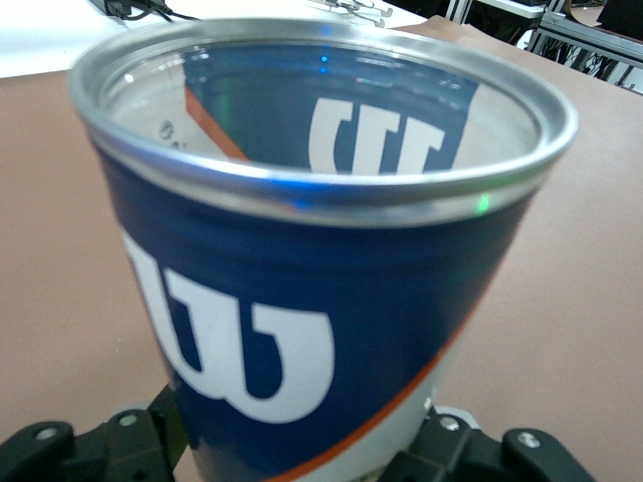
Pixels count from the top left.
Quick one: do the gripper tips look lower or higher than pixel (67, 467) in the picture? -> higher
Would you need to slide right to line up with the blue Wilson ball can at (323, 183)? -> yes
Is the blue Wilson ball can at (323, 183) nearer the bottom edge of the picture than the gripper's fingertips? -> no
